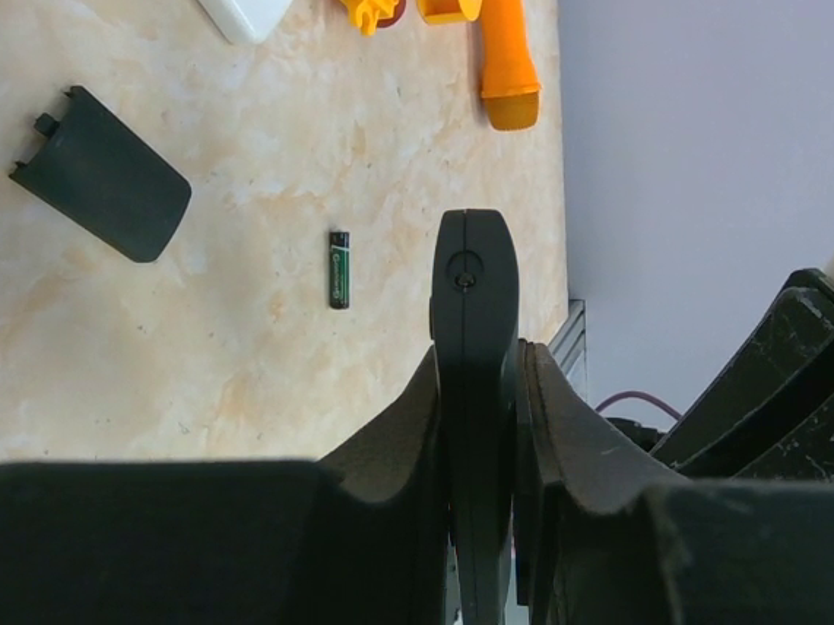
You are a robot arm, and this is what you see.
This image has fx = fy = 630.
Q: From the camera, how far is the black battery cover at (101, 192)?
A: 0.215 metres
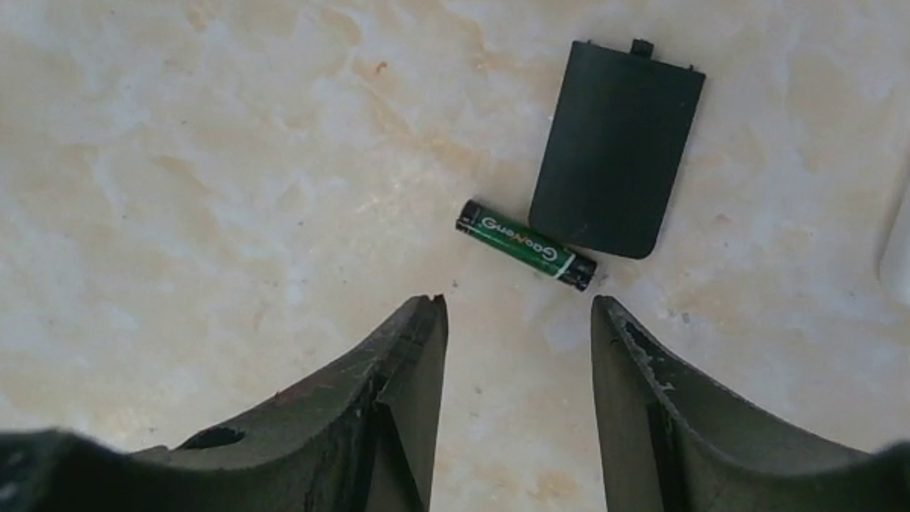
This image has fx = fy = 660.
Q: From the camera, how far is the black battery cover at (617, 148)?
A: 0.186 metres
